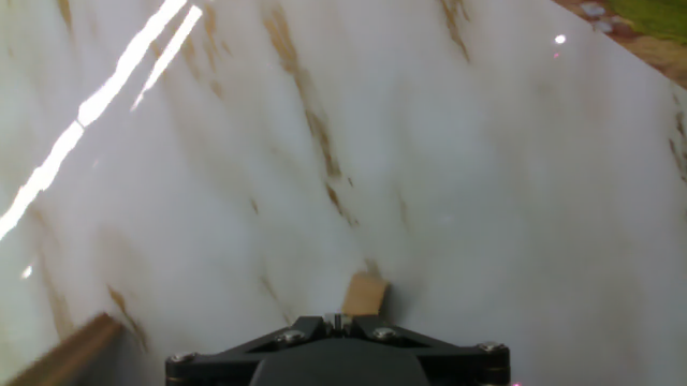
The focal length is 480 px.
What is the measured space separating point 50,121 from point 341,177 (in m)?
0.187

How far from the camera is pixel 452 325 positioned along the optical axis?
0.261 meters

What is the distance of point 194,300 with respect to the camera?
0.937ft

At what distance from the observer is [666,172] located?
0.806ft

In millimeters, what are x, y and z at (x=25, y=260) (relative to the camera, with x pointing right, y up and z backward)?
(-201, -45, -304)

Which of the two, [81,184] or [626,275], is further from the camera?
[81,184]

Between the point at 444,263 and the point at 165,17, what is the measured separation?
0.217 meters

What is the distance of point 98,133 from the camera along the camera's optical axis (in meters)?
0.297

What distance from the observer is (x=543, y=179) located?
0.255m

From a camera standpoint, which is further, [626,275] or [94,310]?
[94,310]

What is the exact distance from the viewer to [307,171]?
0.276 meters

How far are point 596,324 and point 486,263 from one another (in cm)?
6.1

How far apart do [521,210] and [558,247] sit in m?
0.026

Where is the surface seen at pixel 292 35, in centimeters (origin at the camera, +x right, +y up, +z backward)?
(-3.1, 8.8, -27.9)

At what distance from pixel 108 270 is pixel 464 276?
0.688 feet

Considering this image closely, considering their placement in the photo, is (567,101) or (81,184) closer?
(567,101)

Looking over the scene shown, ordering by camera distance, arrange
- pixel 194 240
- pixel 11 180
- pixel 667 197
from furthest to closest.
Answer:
1. pixel 11 180
2. pixel 194 240
3. pixel 667 197

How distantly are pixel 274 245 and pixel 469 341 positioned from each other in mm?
120

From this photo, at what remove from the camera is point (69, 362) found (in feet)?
0.796

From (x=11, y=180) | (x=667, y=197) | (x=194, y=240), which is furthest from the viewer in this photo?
(x=11, y=180)

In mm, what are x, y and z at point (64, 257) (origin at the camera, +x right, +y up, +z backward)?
(-173, -43, -300)

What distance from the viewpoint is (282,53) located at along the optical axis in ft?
0.917

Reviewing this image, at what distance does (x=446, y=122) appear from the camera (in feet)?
0.865
